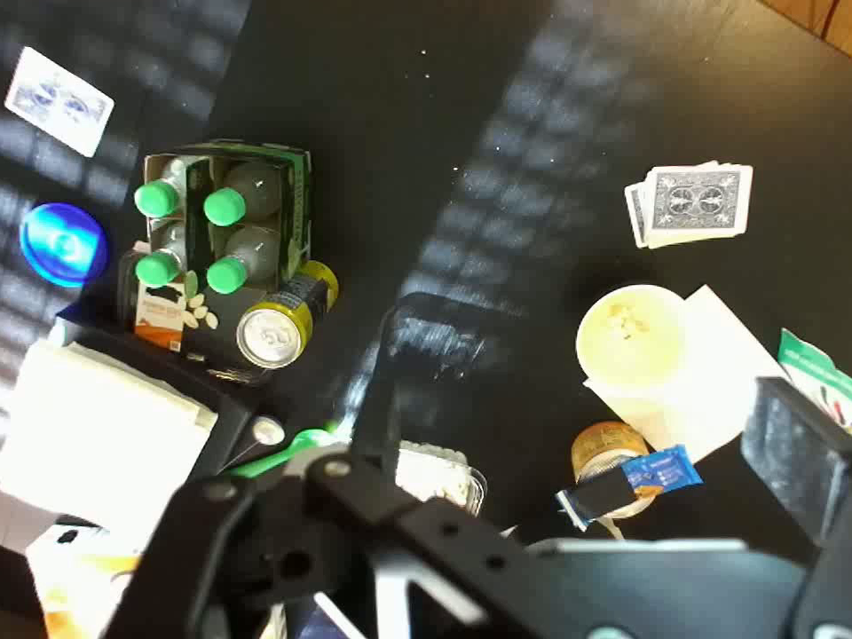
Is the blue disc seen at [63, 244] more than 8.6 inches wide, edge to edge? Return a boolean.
False
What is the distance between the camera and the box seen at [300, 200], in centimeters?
Maybe 60.9 centimeters.
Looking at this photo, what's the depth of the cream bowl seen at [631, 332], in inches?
I'd say 26.4 inches.
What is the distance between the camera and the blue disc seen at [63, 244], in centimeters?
Depth: 67.7 centimeters.
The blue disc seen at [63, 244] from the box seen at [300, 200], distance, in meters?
They're about 0.273 meters apart.
